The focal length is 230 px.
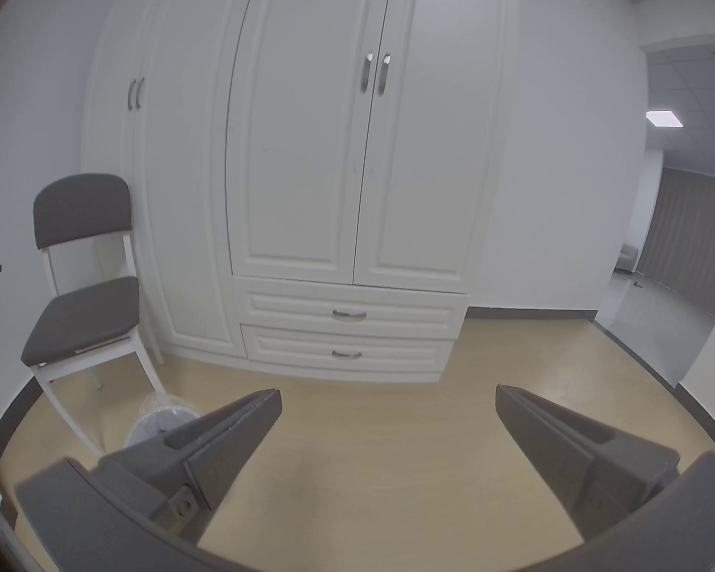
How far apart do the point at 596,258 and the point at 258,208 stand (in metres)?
2.086

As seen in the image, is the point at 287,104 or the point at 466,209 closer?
the point at 287,104

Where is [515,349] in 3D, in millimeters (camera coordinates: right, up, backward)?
(909, -379, -1153)

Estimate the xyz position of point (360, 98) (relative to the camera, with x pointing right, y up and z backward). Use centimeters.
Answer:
(-0.2, 47.9, -49.8)

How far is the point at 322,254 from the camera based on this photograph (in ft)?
2.273

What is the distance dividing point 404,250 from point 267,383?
0.740 m

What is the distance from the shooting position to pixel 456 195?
60.0 centimetres

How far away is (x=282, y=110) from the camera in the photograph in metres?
0.515

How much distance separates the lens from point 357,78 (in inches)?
18.60

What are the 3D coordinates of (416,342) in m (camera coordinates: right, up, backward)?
(0.211, -0.205, -0.822)

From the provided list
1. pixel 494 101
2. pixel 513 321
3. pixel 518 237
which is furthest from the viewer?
pixel 513 321

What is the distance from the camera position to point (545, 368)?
99.2 cm

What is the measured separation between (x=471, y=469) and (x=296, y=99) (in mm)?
1204

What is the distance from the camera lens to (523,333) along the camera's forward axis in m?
1.299

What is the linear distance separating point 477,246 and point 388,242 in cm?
28.3

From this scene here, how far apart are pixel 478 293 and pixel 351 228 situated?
3.413 feet

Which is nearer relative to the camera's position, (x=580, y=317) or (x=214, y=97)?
(x=214, y=97)

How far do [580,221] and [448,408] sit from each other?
1399mm

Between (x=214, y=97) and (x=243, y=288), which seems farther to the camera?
(x=243, y=288)

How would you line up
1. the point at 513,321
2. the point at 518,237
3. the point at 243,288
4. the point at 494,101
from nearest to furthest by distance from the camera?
1. the point at 494,101
2. the point at 243,288
3. the point at 518,237
4. the point at 513,321

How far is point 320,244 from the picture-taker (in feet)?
2.231

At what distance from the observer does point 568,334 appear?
126.9 cm

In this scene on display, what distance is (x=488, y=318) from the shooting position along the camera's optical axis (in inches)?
56.60
